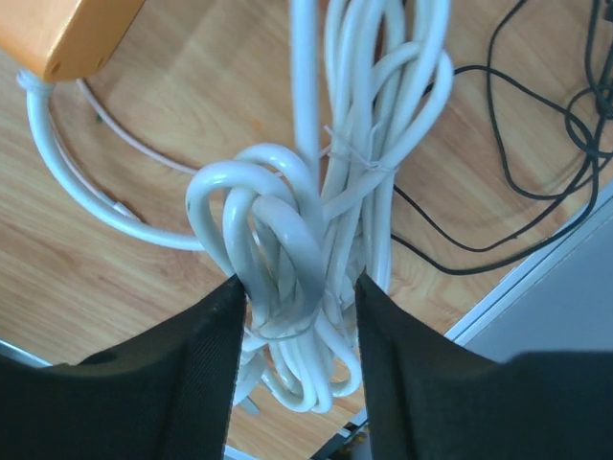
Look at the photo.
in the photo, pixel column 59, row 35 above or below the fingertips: Above.
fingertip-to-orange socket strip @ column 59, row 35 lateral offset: 8 centimetres left.
